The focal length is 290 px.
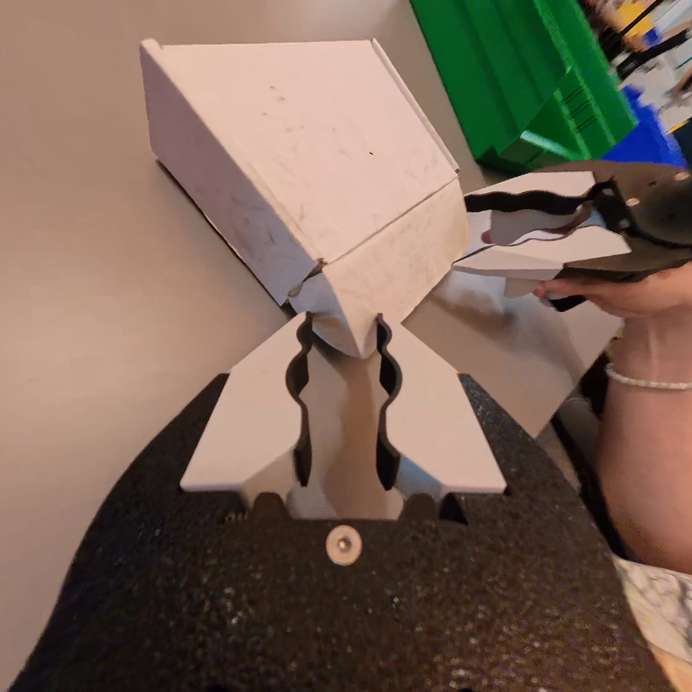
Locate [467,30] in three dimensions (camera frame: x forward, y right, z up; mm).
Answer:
(318, 133, 346)

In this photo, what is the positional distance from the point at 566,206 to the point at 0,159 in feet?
1.04

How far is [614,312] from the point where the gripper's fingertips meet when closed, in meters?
0.24

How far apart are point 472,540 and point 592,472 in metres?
0.43

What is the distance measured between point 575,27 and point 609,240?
441 millimetres

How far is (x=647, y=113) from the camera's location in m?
0.61

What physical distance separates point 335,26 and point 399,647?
416 millimetres

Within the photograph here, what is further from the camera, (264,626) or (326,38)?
(326,38)

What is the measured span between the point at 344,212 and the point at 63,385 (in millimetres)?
139

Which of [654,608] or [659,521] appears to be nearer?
[654,608]

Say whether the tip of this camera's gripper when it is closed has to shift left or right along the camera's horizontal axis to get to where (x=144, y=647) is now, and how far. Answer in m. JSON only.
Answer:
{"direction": "left", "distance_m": 0.027}

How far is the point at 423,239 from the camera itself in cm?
17.6

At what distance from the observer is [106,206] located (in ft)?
0.45

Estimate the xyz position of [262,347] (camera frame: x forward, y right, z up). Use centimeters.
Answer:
(10.7, -3.1, 0.0)

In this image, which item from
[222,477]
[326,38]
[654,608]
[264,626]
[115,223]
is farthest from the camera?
[326,38]

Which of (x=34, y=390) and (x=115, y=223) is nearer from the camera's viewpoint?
(x=34, y=390)

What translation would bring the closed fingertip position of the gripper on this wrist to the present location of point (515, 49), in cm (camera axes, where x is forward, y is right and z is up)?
(13.1, 16.5, 27.5)

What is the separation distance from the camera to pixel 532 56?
272 mm

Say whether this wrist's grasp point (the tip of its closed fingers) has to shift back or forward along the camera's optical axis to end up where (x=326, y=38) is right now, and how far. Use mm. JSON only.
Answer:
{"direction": "forward", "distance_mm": 109}

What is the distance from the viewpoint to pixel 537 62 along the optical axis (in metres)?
0.27

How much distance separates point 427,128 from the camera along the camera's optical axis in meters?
0.20

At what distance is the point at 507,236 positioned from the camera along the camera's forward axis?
252 millimetres

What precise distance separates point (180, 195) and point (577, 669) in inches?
8.27

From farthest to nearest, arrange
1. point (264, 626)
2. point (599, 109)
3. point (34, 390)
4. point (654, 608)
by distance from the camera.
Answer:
point (599, 109), point (654, 608), point (34, 390), point (264, 626)

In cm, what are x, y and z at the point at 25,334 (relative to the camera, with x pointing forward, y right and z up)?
(11.2, -12.4, 0.4)

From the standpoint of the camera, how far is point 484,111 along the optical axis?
0.32 metres

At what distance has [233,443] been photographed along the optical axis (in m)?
0.07
